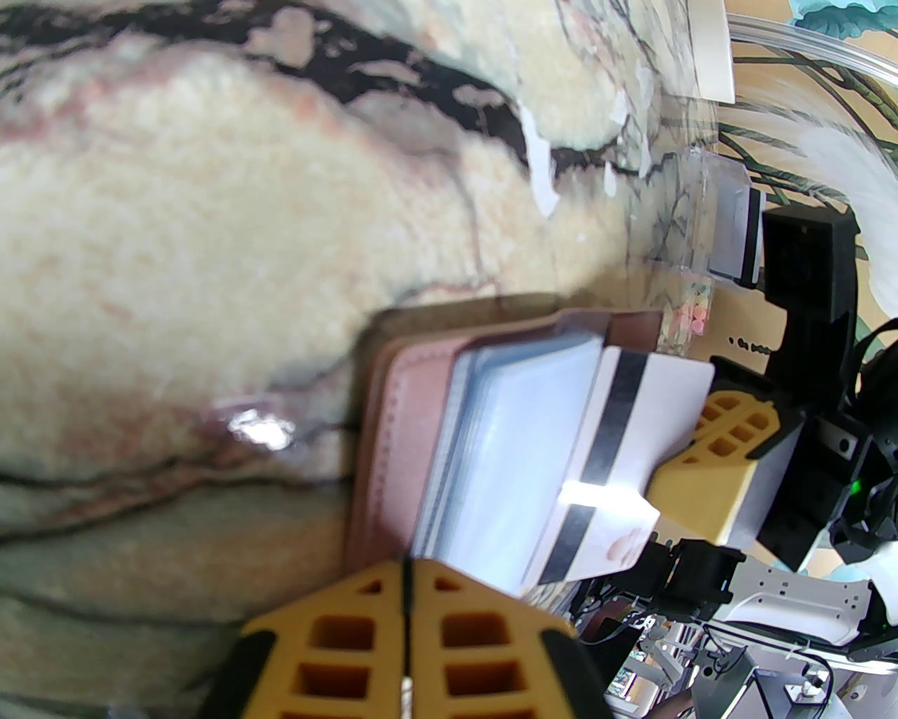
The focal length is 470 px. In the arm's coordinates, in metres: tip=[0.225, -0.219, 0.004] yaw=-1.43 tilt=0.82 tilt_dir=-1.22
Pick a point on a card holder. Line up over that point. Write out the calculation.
Card holder: at (392, 435)
Spot straight below the gripper: (380, 561)
Offset right in the image ≈ -0.003 m
Offset up in the image ≈ 0.036 m
Image right, in the arm's axes = (cos(yaw), sin(yaw)) = (cos(-1.43), sin(-1.43)) = (0.140, -0.990)
Image up, in the arm's axes = (-sin(yaw), cos(yaw)) = (0.990, 0.140)
Move = offset right · image right + offset up · image up = -0.003 · (0.140, -0.990) + 0.036 · (0.990, 0.140) = (0.035, 0.008) m
Target = tip + move = (0.225, -0.219) + (0.035, 0.008) = (0.260, -0.211) m
Length of the move = √(0.035² + 0.008²) = 0.036 m
Lined up before moving (within 0.02 m)? 0.036 ≥ 0.02, so no
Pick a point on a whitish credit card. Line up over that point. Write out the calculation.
Whitish credit card: at (630, 435)
Spot straight below the gripper: (380, 561)
Offset right in the image ≈ 0.083 m
Offset up in the image ≈ 0.005 m
Image right, in the arm's axes = (cos(yaw), sin(yaw)) = (cos(-1.43), sin(-1.43)) = (0.140, -0.990)
Image up, in the arm's axes = (-sin(yaw), cos(yaw)) = (0.990, 0.140)
Move = offset right · image right + offset up · image up = 0.083 · (0.140, -0.990) + 0.005 · (0.990, 0.140) = (0.017, -0.081) m
Target = tip + move = (0.225, -0.219) + (0.017, -0.081) = (0.242, -0.300) m
Length of the move = √(0.017² + (-0.081)²) = 0.083 m
Lined up before moving (within 0.02 m)? 0.083 ≥ 0.02, so no
